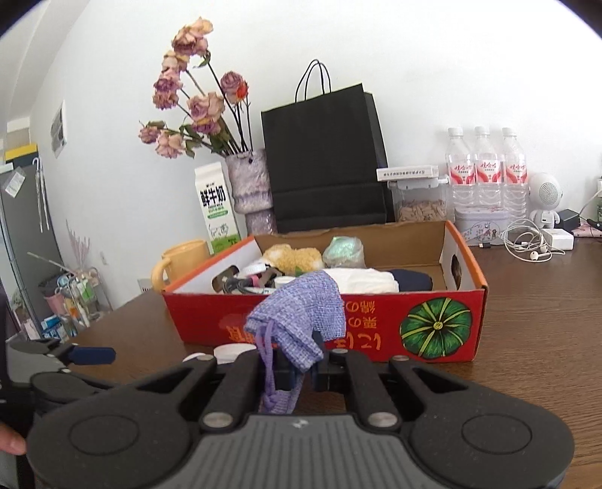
- Which one's nearer, the purple knitted pouch seen at (301,316) or the red cardboard box seen at (376,327)?
a: the purple knitted pouch b: the red cardboard box
- a
- What distance separates the red cardboard box seen at (376,327) from the purple knitted pouch seen at (301,316)?
a: 27.5 centimeters b: 12.7 centimeters
- b
- Which sits closer to the camera, the spot at pixel (438,248) or the spot at pixel (137,240), in this frame?
a: the spot at pixel (137,240) b: the spot at pixel (438,248)
- b
- Please report the distance between the lens and the spot at pixel (88,298).
a: 69.5 centimeters b: 135.8 centimeters
- b
- Quick check: how far is the spot at pixel (88,298) from the spot at pixel (372,76)?
a: 181.6 centimeters b: 392.7 centimeters
- a
- Please tell me the depth of the spot at pixel (371,153) as seen from the camera.
a: 106.8 centimeters b: 48.5 centimeters c: 72.0 centimeters
- b
- distance camera the spot at pixel (353,70)
a: 52.4 centimeters b: 25.4 centimeters c: 36.5 centimeters
- a
- Find the depth of the spot at pixel (372,76).
a: 76.3 centimeters b: 113.8 centimeters c: 169.6 centimeters d: 51.2 centimeters
- d
